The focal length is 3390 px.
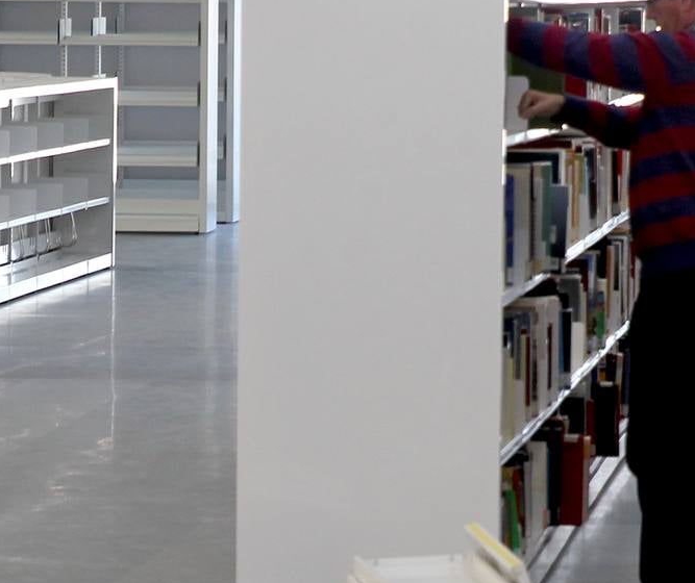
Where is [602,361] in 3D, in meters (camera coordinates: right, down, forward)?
(0.85, 0.23, 11.28)

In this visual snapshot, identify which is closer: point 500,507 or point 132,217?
point 500,507

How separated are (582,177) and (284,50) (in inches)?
95.1

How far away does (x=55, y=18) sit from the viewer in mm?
28739

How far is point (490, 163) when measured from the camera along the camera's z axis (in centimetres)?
713

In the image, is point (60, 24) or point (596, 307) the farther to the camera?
point (60, 24)

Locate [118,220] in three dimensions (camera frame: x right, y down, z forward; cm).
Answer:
(-172, -54, 2546)

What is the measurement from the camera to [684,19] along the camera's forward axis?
24.7ft

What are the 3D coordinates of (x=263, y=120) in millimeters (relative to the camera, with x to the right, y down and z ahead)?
(-178, -362, 7158)

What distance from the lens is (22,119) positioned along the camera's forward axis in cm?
2132

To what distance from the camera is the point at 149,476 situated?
11.1 m

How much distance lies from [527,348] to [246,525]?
1.05 m

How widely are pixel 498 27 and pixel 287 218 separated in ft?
2.04

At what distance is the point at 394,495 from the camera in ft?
23.9

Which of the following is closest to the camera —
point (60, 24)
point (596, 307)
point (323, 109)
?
point (323, 109)

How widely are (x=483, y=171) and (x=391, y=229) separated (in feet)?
0.77

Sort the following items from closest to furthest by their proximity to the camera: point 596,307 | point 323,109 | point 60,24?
point 323,109
point 596,307
point 60,24

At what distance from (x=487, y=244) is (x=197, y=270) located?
1415 centimetres

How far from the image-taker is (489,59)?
704 centimetres

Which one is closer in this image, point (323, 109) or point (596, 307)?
point (323, 109)

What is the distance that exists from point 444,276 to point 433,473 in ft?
1.41

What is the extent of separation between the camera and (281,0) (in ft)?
23.2

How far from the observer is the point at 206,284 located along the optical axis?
2005 cm
